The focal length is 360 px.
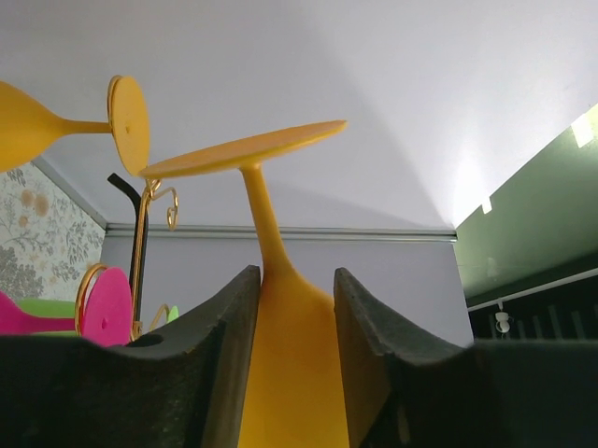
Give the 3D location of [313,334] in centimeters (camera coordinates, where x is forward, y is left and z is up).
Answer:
(13.8, -0.5, -4.0)

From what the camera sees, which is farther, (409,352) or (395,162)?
(395,162)

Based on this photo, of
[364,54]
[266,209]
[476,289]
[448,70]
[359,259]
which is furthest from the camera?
[476,289]

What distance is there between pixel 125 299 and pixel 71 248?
1.894ft

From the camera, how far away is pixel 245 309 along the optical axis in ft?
0.36

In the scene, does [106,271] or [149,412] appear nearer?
[149,412]

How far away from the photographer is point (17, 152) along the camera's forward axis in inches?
10.43

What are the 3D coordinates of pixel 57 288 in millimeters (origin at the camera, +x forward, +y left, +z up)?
(685, 465, -114)

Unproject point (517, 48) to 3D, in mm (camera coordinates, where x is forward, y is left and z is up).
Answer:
(466, -280, 235)

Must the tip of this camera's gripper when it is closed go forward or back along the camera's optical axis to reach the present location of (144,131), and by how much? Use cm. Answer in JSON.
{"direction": "forward", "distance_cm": 15.8}

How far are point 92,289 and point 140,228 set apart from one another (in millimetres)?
139

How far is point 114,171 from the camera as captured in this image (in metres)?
0.70

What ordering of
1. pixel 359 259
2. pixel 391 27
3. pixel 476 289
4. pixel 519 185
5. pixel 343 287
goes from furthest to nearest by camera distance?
pixel 476 289, pixel 519 185, pixel 359 259, pixel 391 27, pixel 343 287

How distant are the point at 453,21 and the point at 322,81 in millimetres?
173

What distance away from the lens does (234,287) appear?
0.12 m

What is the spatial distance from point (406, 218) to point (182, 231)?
1.954 feet

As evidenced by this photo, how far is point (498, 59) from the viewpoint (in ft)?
1.58

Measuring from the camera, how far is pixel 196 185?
76.3cm

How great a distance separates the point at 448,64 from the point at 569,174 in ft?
3.78

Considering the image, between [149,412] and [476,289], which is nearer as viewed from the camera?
[149,412]

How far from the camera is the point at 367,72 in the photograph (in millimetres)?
489

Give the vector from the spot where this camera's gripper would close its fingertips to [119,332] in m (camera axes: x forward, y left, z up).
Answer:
(0.106, 0.125, -0.055)

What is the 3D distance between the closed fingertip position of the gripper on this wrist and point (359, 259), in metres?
0.87

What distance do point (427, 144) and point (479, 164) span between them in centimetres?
15.0

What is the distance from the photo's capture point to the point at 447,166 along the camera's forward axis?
0.73 meters

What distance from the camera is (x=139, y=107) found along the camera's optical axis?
0.30m

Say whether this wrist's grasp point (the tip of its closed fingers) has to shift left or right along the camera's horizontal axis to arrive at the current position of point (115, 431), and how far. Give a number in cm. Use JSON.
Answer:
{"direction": "left", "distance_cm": 1.8}
